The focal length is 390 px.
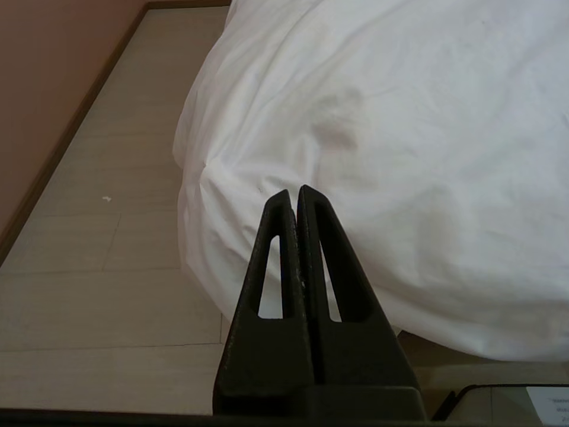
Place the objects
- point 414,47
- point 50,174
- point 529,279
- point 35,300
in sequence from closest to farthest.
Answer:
point 529,279
point 414,47
point 35,300
point 50,174

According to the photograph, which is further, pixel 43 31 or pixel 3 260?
pixel 43 31

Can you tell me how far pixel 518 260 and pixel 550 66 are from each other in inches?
6.22

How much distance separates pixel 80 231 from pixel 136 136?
422 mm

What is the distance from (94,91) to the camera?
1483mm

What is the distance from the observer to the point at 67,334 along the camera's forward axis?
2.636ft

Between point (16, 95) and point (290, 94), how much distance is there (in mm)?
1058

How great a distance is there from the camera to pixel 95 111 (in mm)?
1405

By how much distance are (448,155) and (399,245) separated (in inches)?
2.79

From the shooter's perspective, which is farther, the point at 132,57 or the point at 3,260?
the point at 132,57

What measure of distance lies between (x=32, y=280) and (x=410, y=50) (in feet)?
3.18

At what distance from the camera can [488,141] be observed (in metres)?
0.28

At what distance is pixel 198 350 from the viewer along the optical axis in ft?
2.54

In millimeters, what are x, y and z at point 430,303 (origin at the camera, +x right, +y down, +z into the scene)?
(106, 66, 288)

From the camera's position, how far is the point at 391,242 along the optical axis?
10.90 inches

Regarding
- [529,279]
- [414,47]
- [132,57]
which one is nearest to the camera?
[529,279]

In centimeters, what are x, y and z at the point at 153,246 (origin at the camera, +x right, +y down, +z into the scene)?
(-33.4, 8.4, 96.5)

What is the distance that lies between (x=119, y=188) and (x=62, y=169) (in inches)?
9.26

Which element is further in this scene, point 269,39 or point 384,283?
point 269,39

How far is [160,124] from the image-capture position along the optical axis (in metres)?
1.33

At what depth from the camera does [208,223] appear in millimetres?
308

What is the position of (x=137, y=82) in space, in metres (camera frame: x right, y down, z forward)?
(-0.604, -0.538, 1.548)

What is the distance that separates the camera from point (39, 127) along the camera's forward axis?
1131 millimetres
